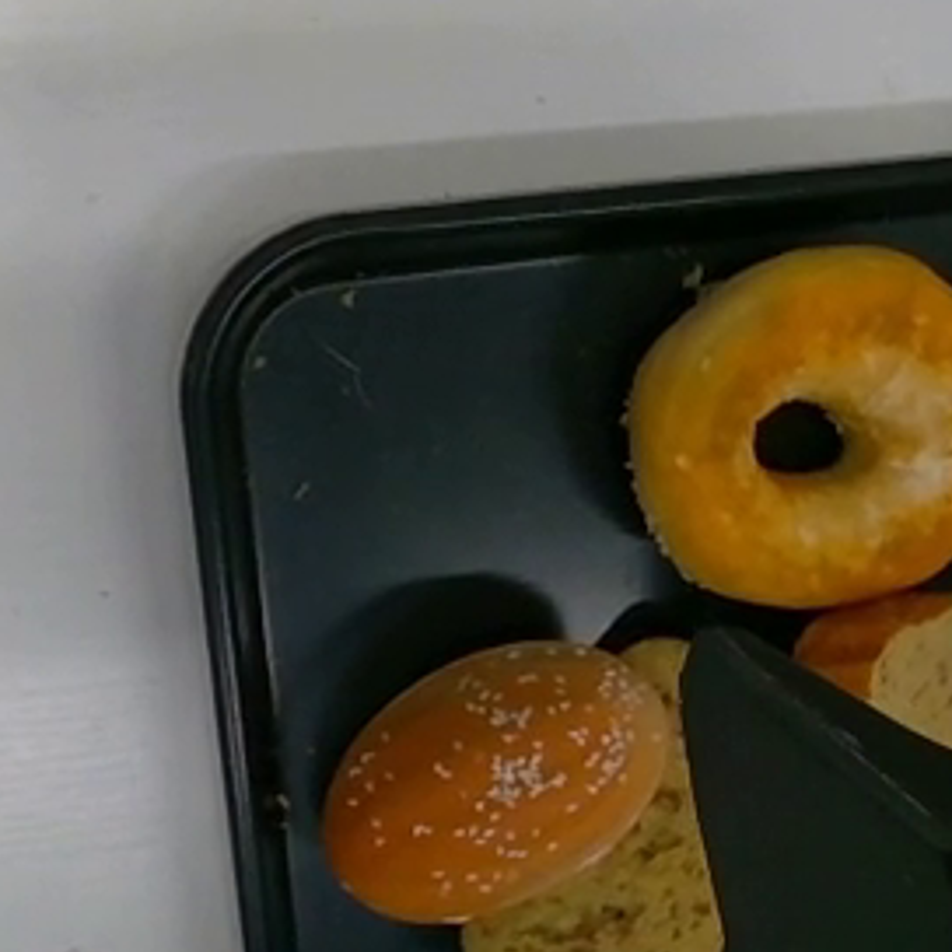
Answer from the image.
If the image is split into two equal columns numbered 0 and 1 from the left, which holds the donut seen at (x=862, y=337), column 0 or column 1?
Options: column 1 | column 0
column 1
A caption banner slides in from one edge of the photo. From which edge, top or bottom, must it come to cover the bun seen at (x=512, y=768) before the donut?
Options: bottom | top
bottom
After spinning the image half a turn, is the donut on the left-hand side?
Options: yes | no
yes
